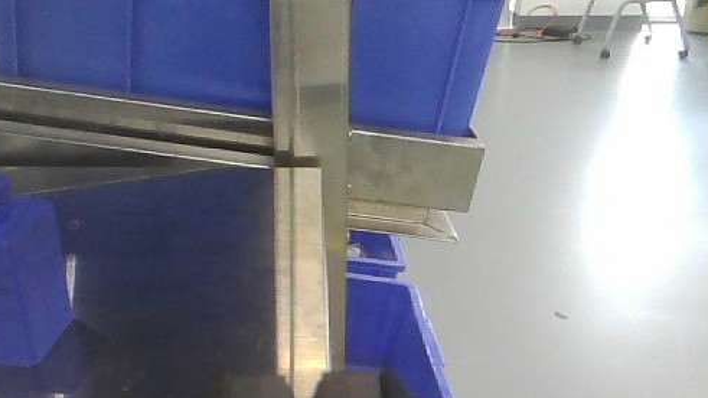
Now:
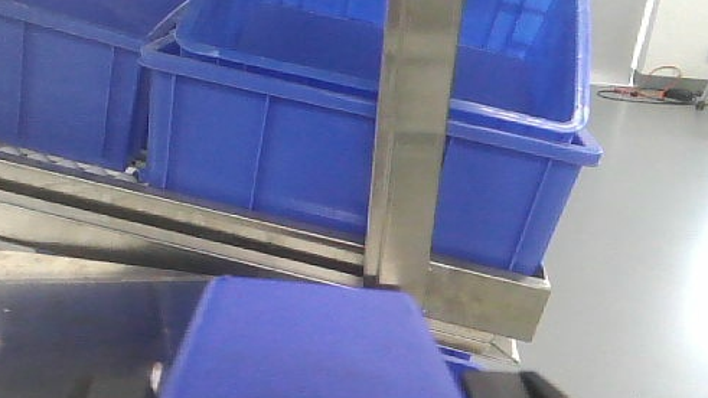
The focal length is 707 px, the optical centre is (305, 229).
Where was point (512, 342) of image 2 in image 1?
[448, 217]
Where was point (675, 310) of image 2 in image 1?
[581, 224]
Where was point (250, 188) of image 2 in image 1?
[124, 65]
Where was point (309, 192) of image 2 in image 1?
[198, 63]
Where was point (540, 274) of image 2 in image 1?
[470, 134]
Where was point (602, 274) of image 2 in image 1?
[508, 200]
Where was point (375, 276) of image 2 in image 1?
[288, 150]
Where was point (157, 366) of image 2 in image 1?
hidden
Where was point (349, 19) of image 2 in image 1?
out of view
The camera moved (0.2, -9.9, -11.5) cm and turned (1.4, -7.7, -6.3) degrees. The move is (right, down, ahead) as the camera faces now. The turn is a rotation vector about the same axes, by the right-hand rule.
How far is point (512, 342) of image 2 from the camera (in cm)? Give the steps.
Same point in image 1: (448, 217)
Lens distortion: small
Corrected for the turn = (448, 217) rotated by (-1.4, 7.7, 6.3) degrees = (550, 256)
Disparity in y = 256 - 342 = -86 px
Pixels from centre = 256 - 229 = 27 px
Depth = (focal length * move down - pixels from centre * move ahead) / disparity = (707 * (-9.9) - 27 * (-11.5)) / (-86) = (-6999.3 - (-310.5)) / (-86) = -6688.8 / (-86) = 77.8 cm
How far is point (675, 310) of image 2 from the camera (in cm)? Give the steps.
Same point in image 1: (581, 224)
Lens distortion: small
Corrected for the turn = (581, 224) rotated by (-1.4, 7.7, 6.3) degrees = (695, 279)
Disparity in y = 279 - 310 = -31 px
Pixels from centre = 279 - 229 = 50 px
Depth = (focal length * move down - pixels from centre * move ahead) / disparity = (707 * (-9.9) - 50 * (-11.5)) / (-31) = (-6999.3 - (-575)) / (-31) = -6424.3 / (-31) = 207.2 cm
